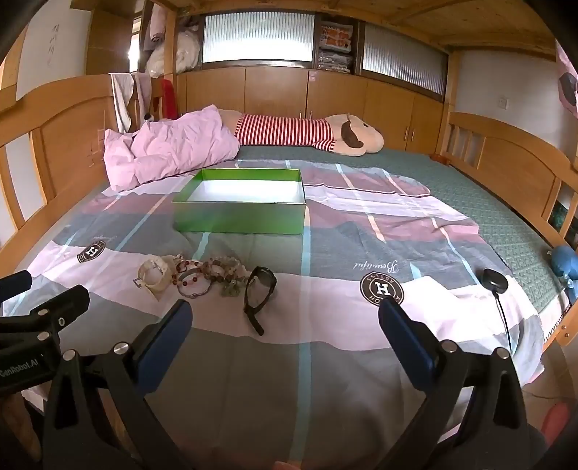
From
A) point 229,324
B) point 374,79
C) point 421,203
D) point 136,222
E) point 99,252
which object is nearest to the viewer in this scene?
point 229,324

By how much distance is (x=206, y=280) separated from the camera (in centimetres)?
34.2

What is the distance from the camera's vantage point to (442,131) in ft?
4.18

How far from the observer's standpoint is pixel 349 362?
0.790ft

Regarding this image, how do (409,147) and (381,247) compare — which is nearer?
(381,247)

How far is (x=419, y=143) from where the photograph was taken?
1368 millimetres

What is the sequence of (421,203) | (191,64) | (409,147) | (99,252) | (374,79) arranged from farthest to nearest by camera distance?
(409,147) > (374,79) > (191,64) > (421,203) > (99,252)

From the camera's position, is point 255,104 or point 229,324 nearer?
point 229,324

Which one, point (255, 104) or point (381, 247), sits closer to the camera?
point (381, 247)

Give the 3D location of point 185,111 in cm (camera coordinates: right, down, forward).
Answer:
(-66.2, -79.3, 116.9)

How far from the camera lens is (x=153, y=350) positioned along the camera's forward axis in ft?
0.21

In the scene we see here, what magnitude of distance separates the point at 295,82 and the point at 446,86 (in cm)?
115.5

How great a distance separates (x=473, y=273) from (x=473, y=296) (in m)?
0.08

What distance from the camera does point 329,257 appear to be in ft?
1.34

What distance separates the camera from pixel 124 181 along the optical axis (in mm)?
588

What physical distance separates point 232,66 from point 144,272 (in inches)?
53.23

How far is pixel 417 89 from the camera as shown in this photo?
1168 mm

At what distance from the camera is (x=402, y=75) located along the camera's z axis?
112.1 centimetres

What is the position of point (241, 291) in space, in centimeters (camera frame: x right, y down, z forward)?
(-7.2, 8.6, 33.0)

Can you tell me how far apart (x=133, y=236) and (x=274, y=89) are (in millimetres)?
1183

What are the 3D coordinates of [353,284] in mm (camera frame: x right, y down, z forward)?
(108, 82, 357)

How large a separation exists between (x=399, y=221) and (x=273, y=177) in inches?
14.00

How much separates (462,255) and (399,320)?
507mm
